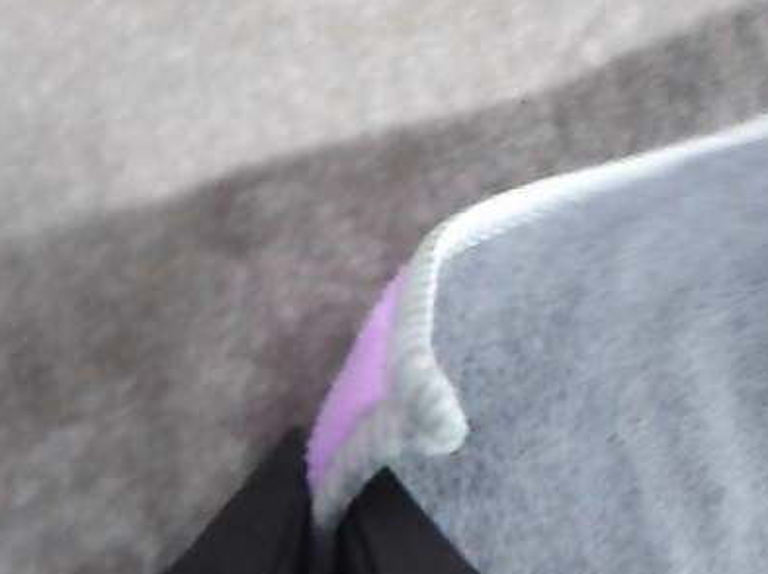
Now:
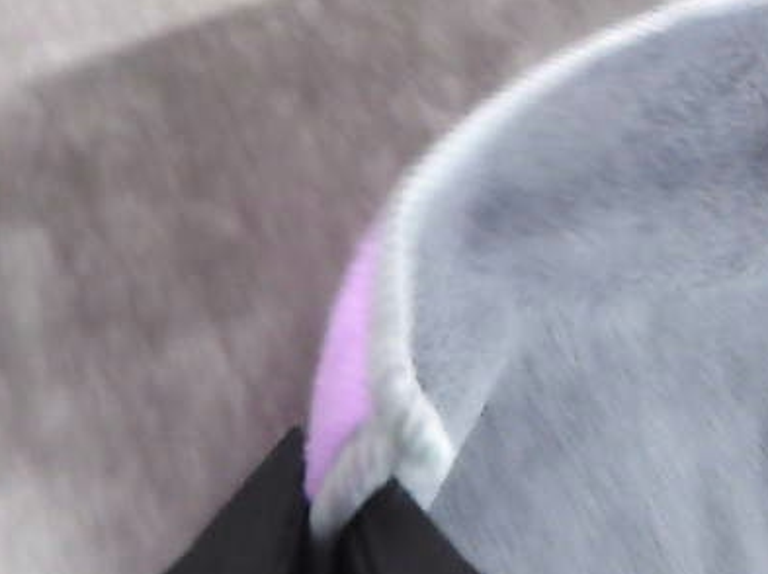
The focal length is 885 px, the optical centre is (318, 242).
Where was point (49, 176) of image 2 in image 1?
[246, 373]
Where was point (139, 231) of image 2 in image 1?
hidden
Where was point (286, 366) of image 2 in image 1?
out of view
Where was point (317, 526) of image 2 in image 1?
on the gripper
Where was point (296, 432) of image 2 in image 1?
on the gripper
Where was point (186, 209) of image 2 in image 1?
hidden
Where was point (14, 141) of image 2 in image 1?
[208, 325]
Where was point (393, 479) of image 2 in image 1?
on the gripper
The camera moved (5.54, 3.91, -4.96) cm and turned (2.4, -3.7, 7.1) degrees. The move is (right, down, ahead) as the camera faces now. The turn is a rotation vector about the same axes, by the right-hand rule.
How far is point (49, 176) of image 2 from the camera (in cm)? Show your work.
Same point in image 1: (246, 373)
Lens distortion: small
Without the rotation = (246, 373) rotated by (-2.4, 3.7, -7.1) degrees = (322, 415)
Disparity in x = 322 - 49 = 273 px
Pixels from centre = 322 - 318 = 4 px
Depth = (focal length * move right - pixels from centre * move ahead) / disparity = (885 * 5.54 - 4 * (-4.96)) / 273 = (4902.9 - (-19.84)) / 273 = 4922.74 / 273 = 18.0 cm
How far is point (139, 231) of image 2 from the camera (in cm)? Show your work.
Same point in image 1: hidden, so can't triangulate
Estimated depth: about 18.8 cm
